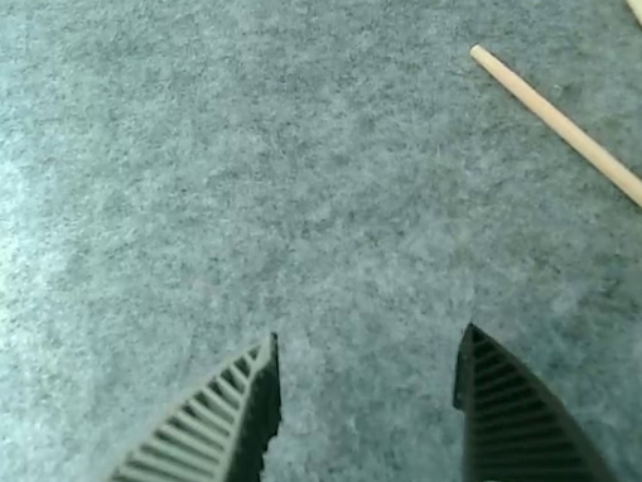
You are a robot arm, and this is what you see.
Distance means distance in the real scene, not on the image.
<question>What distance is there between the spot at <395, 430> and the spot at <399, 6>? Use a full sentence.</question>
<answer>The segment joining the spot at <395, 430> and the spot at <399, 6> has a length of 14.4 cm.</answer>
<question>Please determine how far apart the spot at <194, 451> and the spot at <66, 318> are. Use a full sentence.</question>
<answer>Between the spot at <194, 451> and the spot at <66, 318>, the distance is 10.2 cm.</answer>
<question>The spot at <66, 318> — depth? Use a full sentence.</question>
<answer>In this image, the depth of the spot at <66, 318> is roughly 17.5 cm.</answer>
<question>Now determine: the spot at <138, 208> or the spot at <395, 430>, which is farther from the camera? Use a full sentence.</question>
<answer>From the camera's viewpoint, the farther of the spot at <138, 208> and the spot at <395, 430> is the spot at <138, 208>.</answer>
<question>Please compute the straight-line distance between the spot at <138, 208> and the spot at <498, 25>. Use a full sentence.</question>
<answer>The straight-line distance between the spot at <138, 208> and the spot at <498, 25> is 13.4 cm.</answer>
